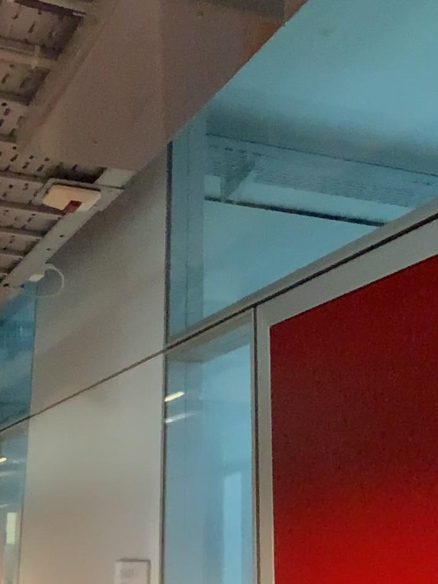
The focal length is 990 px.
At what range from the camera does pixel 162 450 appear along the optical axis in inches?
87.3

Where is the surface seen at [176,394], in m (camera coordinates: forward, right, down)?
(2.25, -0.09, 0.23)

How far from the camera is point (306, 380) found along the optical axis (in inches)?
65.0

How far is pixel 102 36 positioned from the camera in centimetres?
108

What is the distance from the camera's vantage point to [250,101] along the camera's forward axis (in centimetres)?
260

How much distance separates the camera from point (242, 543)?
2132 millimetres

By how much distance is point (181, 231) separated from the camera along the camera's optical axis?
7.68ft

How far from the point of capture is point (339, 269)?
158 centimetres

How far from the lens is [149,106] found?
1253 millimetres

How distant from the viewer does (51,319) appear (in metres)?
3.26
